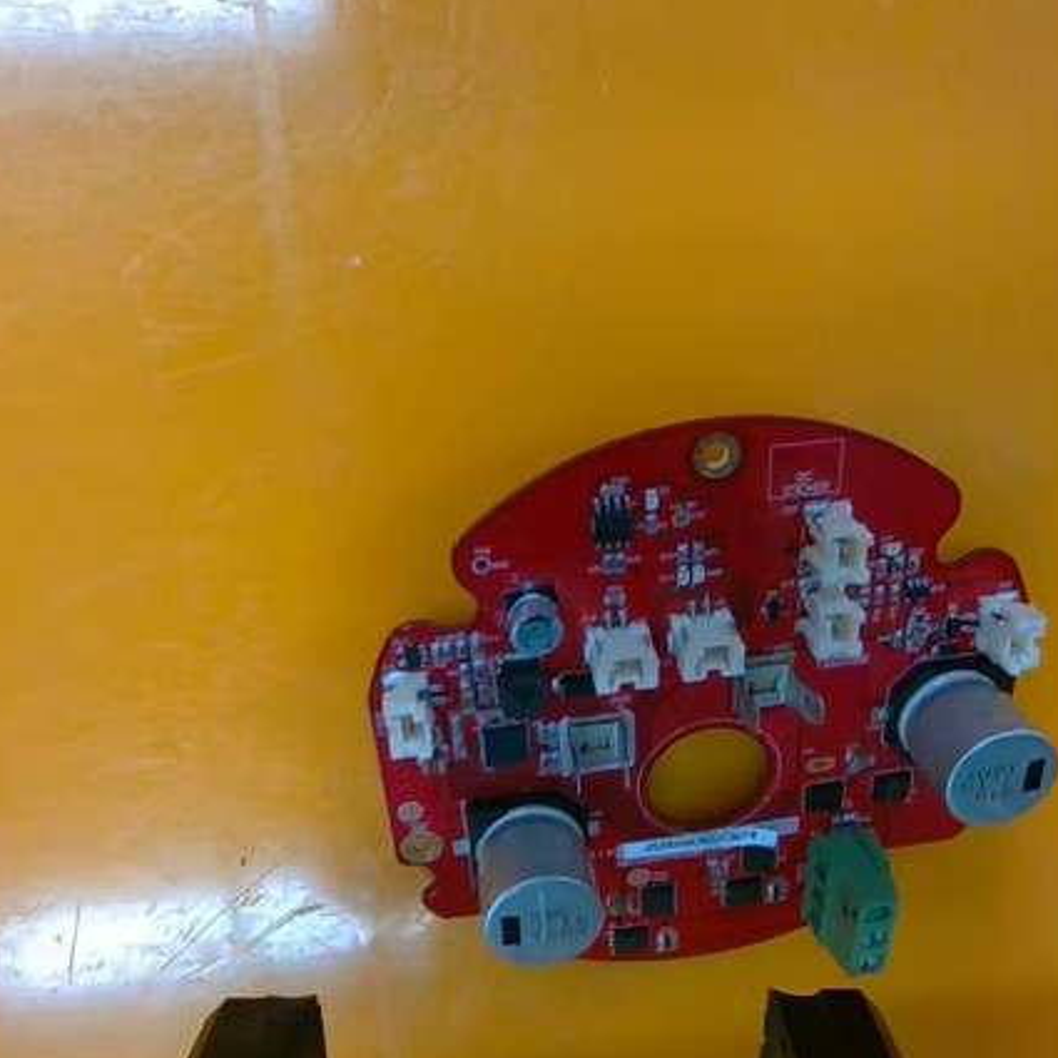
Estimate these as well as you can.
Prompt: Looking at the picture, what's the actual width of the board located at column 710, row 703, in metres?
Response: 0.086 m

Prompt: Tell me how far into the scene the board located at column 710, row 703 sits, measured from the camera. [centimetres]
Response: 13.5 cm

